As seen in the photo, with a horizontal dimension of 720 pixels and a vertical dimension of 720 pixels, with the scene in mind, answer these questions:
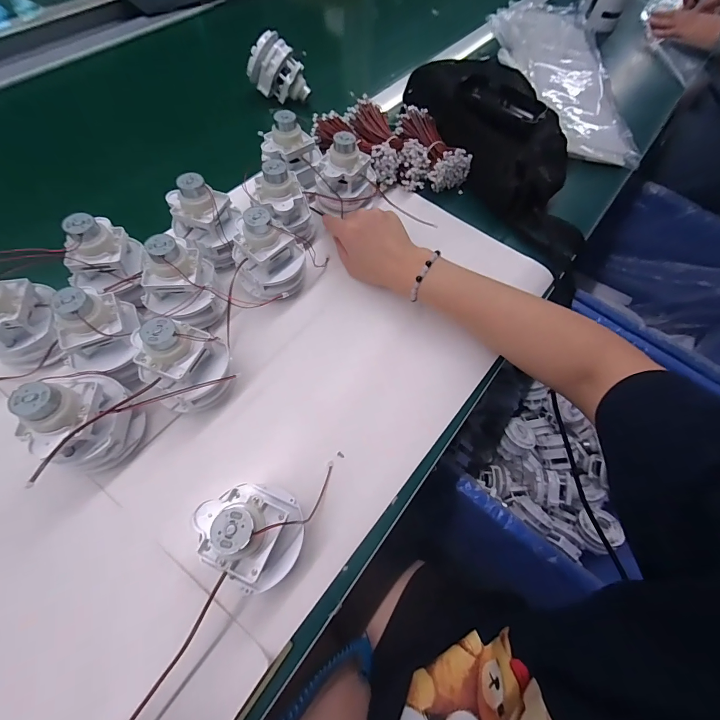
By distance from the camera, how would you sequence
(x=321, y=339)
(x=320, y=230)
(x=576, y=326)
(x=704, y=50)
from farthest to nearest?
(x=704, y=50) > (x=320, y=230) > (x=321, y=339) > (x=576, y=326)

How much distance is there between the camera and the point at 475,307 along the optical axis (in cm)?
33.4

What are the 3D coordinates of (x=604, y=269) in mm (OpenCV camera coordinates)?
(659, -243, 939)

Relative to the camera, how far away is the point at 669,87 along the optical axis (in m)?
0.670

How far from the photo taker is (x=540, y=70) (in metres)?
0.569

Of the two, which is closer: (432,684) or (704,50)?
(432,684)

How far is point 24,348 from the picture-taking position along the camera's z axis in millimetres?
296

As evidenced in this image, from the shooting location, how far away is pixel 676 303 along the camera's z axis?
2.930 feet

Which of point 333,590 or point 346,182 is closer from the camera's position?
point 333,590

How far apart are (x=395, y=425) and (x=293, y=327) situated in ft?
0.488

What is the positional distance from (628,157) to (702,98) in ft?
1.955

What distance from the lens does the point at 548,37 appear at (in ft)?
2.158

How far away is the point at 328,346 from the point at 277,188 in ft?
0.547

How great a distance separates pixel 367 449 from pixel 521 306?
0.203 meters

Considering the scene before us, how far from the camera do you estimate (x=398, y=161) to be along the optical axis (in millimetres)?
443

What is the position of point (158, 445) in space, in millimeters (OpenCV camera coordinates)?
(-170, 72, 296)

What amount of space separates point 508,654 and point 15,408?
0.404 meters

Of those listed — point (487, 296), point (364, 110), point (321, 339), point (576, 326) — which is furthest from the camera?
point (364, 110)

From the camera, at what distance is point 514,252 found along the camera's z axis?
0.420 metres

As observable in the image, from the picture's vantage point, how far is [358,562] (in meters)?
0.274

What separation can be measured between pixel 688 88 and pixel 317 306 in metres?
0.847

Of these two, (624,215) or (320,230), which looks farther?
(624,215)

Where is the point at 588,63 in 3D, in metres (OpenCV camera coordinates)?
(0.395, -0.512, 0.603)
